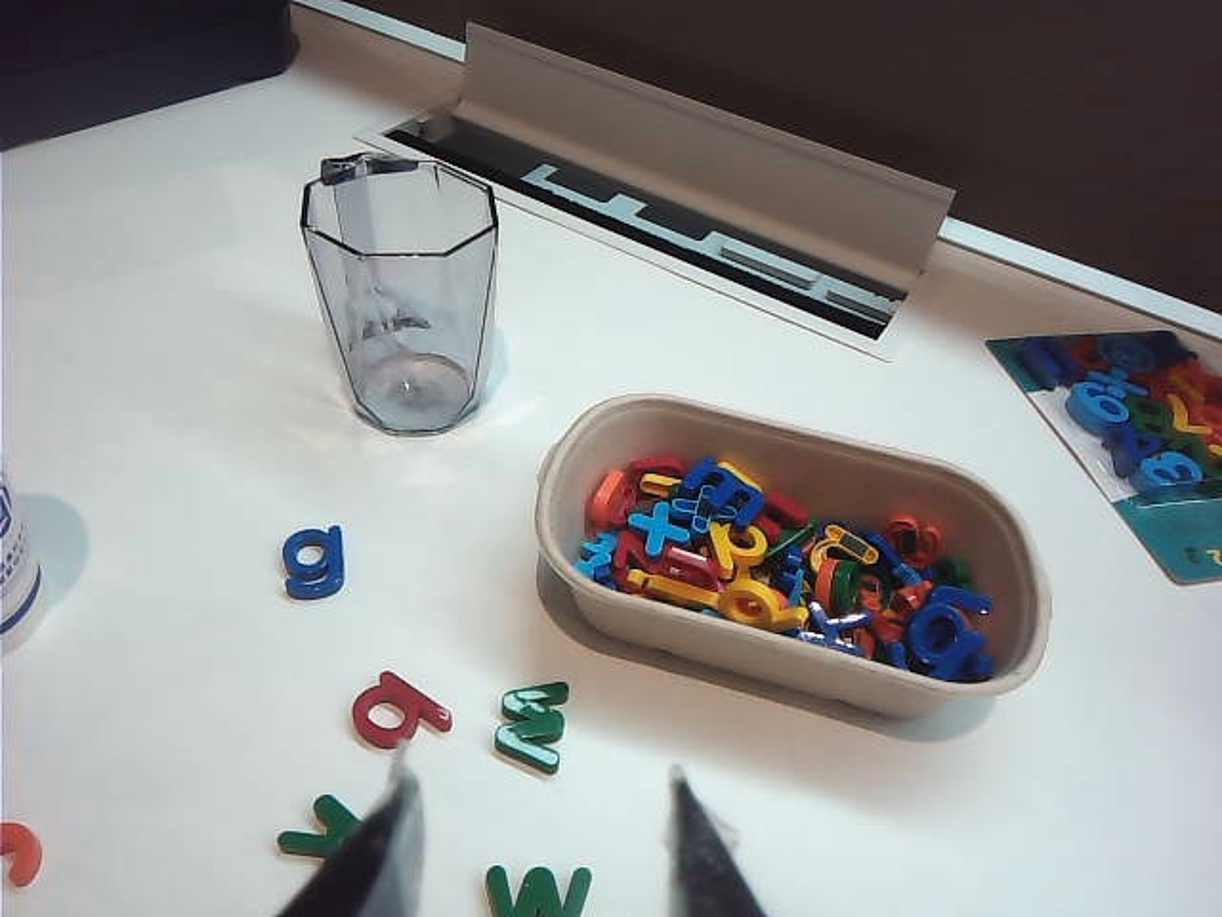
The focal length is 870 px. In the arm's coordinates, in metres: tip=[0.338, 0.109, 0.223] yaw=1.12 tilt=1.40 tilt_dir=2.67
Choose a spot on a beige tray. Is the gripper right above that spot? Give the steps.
Beige tray: pixel (608, 453)
Where the gripper would land: below the image
Offset right in the image ≈ 0.016 m
Offset up in the image ≈ 0.231 m
Image right, in the arm's axes = (cos(yaw), sin(yaw)) = (cos(1.12), sin(1.12)) = (0.436, 0.900)
Image up, in the arm's axes = (-sin(yaw), cos(yaw)) = (-0.900, 0.436)
Move = offset right × image right + offset up × image up = 0.016 × (0.436, 0.900) + 0.231 × (-0.900, 0.436) = (-0.201, 0.115) m
New position = tip + move = (0.338, 0.109) + (-0.201, 0.115) = (0.137, 0.224) m
Distance to move = √((-0.201)² + 0.115²) = 0.232 m
Lined up (within 0.02 m)? 0.232 ≥ 0.02, so no
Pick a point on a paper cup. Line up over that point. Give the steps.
Paper cup: pixel (12, 554)
Where the gripper would land: below the image
Offset right in the image ≈ -0.185 m
Offset up in the image ≈ 0.149 m
Image right, in the arm's axes = (cos(yaw), sin(yaw)) = (cos(1.12), sin(1.12)) = (0.436, 0.900)
Image up, in the arm's axes = (-sin(yaw), cos(yaw)) = (-0.900, 0.436)
Move = offset right × image right + offset up × image up = -0.185 × (0.436, 0.900) + 0.149 × (-0.900, 0.436) = (-0.215, -0.102) m
New position = tip + move = (0.338, 0.109) + (-0.215, -0.102) = (0.123, 0.007) m
Distance to move = √((-0.215)² + (-0.102)²) = 0.238 m
Lined up before the move (within 0.02 m)? 0.238 ≥ 0.02, so no
